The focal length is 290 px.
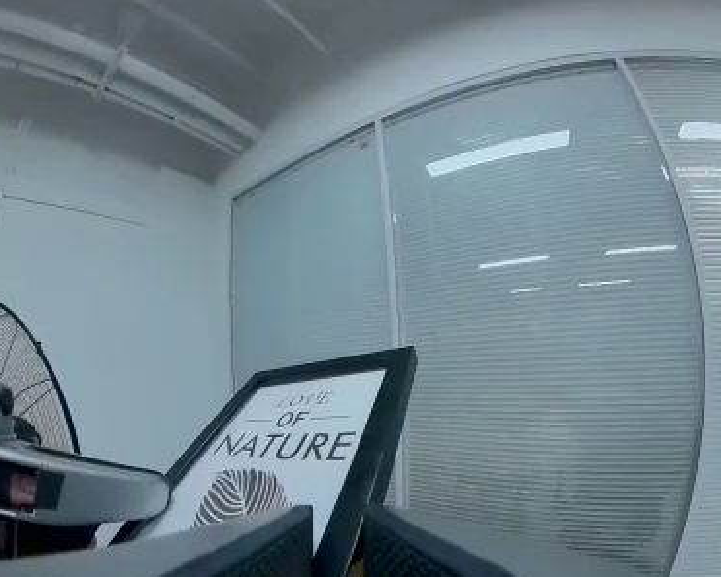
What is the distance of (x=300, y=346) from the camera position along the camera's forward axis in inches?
56.30

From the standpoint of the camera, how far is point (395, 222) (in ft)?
4.269

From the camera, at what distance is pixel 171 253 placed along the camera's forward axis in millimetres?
1703

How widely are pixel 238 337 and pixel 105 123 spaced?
5.563ft

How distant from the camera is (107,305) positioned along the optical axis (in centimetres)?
128.9

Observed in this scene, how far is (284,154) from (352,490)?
1.953 m

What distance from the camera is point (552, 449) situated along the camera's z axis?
809 millimetres

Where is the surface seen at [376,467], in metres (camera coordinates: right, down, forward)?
(0.008, 0.079, 0.115)

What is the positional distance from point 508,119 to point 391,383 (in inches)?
54.51

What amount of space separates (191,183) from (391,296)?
1742 millimetres

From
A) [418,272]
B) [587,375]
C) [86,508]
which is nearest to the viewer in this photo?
[86,508]

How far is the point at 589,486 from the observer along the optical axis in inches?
27.92

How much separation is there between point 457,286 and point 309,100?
1.503 m

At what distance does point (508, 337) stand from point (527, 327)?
0.075 metres

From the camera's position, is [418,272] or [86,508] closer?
[86,508]

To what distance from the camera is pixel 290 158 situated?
1.694m

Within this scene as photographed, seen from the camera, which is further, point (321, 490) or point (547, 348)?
point (547, 348)

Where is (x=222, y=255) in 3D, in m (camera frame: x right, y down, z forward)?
(-0.915, -0.248, 1.883)

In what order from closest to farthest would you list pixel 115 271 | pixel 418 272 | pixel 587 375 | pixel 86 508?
pixel 86 508
pixel 587 375
pixel 418 272
pixel 115 271

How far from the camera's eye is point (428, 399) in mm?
1070

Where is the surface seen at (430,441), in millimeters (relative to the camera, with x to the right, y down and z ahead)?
(283, 583, 1024)

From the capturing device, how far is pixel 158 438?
127.2 centimetres

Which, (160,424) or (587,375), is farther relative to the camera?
(160,424)
